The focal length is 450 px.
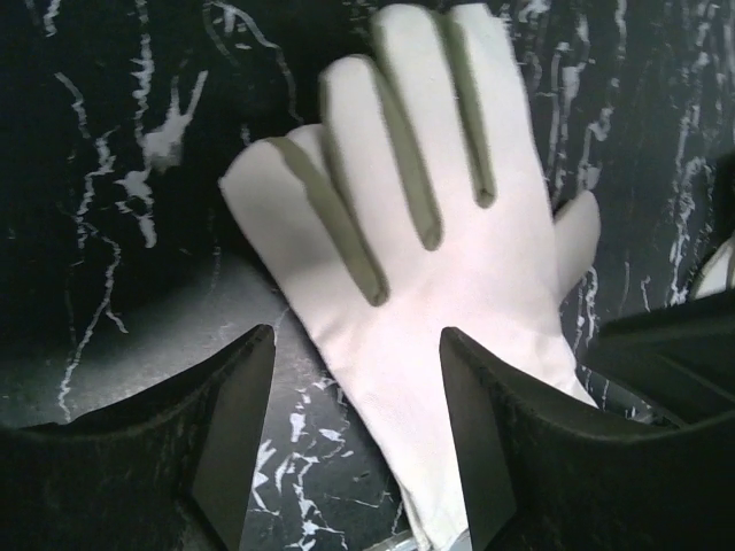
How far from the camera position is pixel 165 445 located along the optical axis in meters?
0.07

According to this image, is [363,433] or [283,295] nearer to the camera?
[283,295]

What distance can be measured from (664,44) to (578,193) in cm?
12.8

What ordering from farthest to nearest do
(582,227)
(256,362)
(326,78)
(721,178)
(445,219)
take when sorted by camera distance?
(721,178)
(582,227)
(445,219)
(326,78)
(256,362)

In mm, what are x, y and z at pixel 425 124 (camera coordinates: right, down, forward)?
(26, -61, 176)

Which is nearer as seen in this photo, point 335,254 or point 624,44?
point 335,254

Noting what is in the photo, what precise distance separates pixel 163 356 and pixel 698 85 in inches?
16.15

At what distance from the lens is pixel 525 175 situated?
213mm

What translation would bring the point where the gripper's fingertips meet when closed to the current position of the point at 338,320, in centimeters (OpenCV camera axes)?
(-0.8, -0.2, 3.8)

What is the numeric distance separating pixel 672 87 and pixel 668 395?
23.5cm

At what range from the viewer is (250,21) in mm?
163

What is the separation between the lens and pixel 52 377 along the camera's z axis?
0.15 metres

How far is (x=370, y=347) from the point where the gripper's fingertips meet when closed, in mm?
49

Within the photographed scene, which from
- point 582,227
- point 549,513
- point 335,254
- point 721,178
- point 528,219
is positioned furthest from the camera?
point 721,178

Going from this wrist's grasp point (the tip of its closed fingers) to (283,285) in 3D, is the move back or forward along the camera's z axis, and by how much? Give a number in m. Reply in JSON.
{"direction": "forward", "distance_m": 0.021}

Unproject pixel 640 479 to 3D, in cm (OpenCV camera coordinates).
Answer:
(3.0, 2.2, 4.8)

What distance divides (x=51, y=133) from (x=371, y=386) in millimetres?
151

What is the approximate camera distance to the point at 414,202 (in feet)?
0.61

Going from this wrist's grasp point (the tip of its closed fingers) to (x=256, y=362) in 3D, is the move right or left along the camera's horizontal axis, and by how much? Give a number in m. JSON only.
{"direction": "left", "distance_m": 0.027}

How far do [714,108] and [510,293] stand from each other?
0.28 m

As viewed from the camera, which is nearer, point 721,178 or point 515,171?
point 515,171

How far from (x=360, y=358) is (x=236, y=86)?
4.67 inches

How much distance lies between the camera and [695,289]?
1.278ft

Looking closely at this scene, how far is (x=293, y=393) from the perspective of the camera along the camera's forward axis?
0.661ft

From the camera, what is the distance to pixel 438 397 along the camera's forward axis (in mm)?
223

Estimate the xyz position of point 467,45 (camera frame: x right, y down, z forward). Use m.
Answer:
(0.042, -0.090, 0.172)

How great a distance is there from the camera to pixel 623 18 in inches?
10.79
